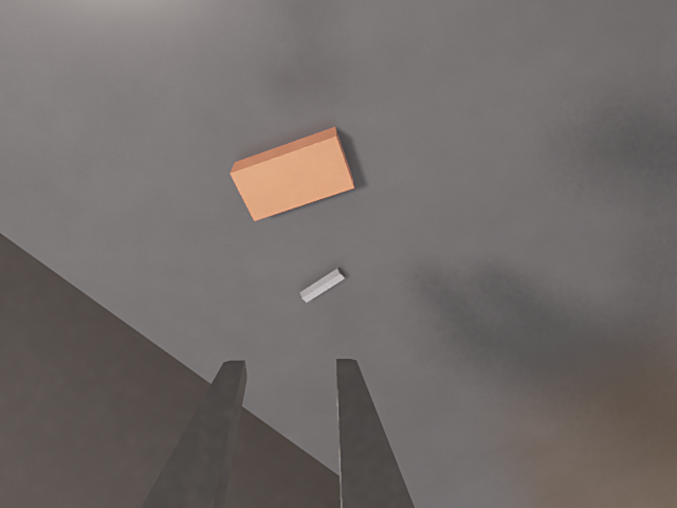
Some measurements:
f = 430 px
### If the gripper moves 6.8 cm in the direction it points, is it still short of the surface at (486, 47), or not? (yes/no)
yes

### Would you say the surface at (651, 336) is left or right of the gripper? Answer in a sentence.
In the photo, the surface at (651, 336) is found to the right of the gripper.

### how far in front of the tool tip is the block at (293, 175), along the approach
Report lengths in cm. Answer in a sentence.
Along where the gripper points, the separation between its tips and the block at (293, 175) is 13.6 cm.

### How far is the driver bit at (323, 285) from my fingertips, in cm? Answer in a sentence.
The driver bit at (323, 285) sits 16.6 cm from the gripper's fingertips.

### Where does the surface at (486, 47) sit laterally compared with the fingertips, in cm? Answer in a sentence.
Measured sideways from the fingers, the position of the surface at (486, 47) is 9.7 cm right.

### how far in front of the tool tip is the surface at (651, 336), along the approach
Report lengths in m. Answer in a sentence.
The approach-axis offset between the TCP and the surface at (651, 336) is 0.160 m.

